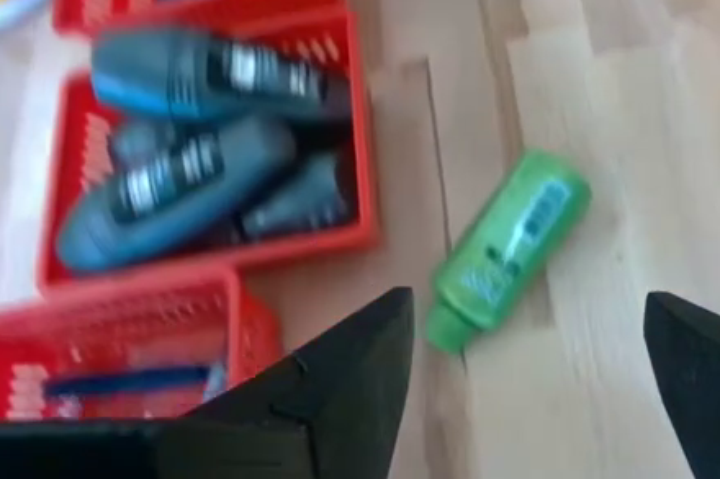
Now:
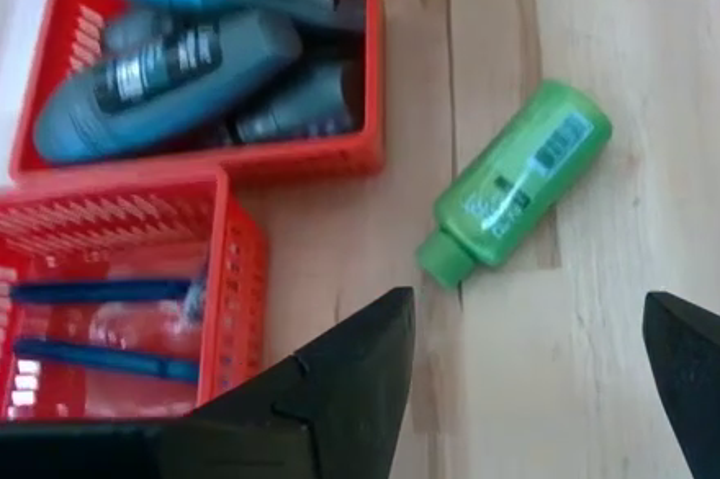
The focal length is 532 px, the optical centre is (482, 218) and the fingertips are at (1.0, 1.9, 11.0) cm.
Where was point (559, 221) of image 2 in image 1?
[550, 283]
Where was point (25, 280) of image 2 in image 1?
[54, 375]
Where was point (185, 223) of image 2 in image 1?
[201, 316]
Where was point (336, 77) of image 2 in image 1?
[329, 168]
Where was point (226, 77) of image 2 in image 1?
[229, 181]
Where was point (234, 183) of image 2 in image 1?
[244, 278]
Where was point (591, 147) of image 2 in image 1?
[573, 211]
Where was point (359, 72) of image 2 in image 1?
[350, 158]
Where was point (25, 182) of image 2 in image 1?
[50, 292]
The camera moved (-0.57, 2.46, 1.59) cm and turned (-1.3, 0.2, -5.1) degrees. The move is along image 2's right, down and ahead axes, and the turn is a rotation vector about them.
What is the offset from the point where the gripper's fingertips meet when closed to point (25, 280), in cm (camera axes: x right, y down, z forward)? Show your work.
In image 1: (54, 375)
Lens distortion: small
With the camera's turn undone = (54, 375) rotated by (1.3, -0.2, 5.1) degrees = (42, 324)
Disparity in y = 324 − 280 = 44 px
Pixels from centre = 324 − 218 = 106 px
Depth = (focal length × move down − pixels from centre × move ahead) ÷ disparity = (532 × 2.46 − 106 × 1.59) ÷ 44 = (1308.72 − 168.54) ÷ 44 = 1140.18 ÷ 44 = 25.9 cm
Right of the camera ≈ -22.6 cm
Down from the camera ≈ 3.1 cm
From the fingertips = (right, down, depth) − fingertips = (-22.6, 3.1, 25.9) − (1.0, 1.9, 11.0) = (-23.6, 1.2, 14.9) cm
If I closed now, would that point be between the fingertips? no
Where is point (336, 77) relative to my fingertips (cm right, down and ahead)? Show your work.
In image 1: (329, 168)
Lens distortion: small
With the camera's turn undone = (329, 168) rotated by (1.3, -0.2, 5.1) degrees = (332, 142)
Disparity in y = 142 − 77 = 65 px
Pixels from centre = 142 − 218 = -76 px
Depth = (focal length × move down − pixels from centre × move ahead) ÷ disparity = (532 × 2.46 − (-76) × 1.59) ÷ 65 = (1308.72 − (-120.84)) ÷ 65 = 1429.56 ÷ 65 = 22.0 cm
Right of the camera = (x − centre x) × depth ÷ focal length = (336 − 482) × 22.0 ÷ 532 = -6.0 cm
Down from the camera = (y − centre y) × depth ÷ focal length = (77 − 218) × 22.0 ÷ 532 = -5.8 cm
From the fingertips = (right, down, depth) − fingertips = (-6.0, -5.8, 22.0) − (1.0, 1.9, 11.0) = (-7.0, -7.7, 11.0) cm
If I closed now, would that point be between the fingertips? no
